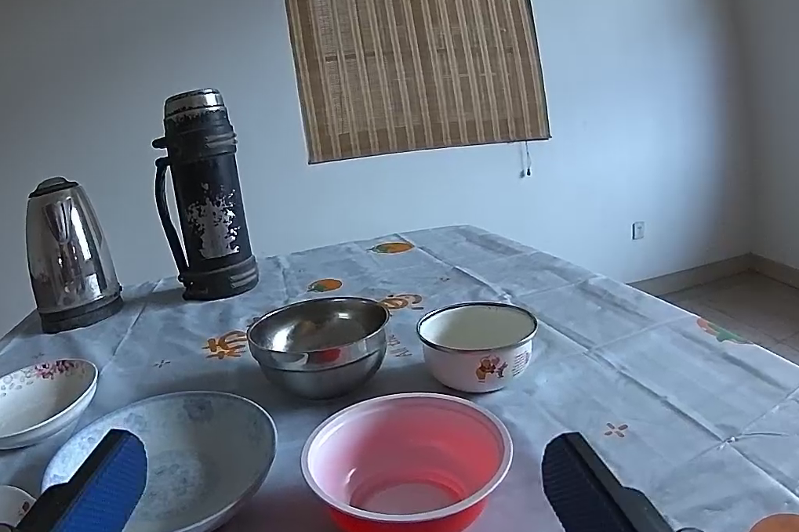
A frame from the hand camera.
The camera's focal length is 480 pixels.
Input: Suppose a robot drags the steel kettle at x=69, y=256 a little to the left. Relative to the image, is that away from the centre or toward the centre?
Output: Away from the centre.
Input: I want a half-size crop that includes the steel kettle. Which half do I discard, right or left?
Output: Right.
